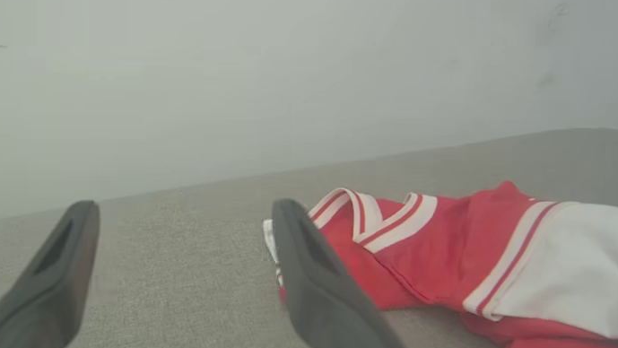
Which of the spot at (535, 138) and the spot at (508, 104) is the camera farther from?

The spot at (508, 104)

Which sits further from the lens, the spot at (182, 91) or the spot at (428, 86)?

The spot at (428, 86)

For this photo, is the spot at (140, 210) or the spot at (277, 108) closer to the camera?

The spot at (140, 210)

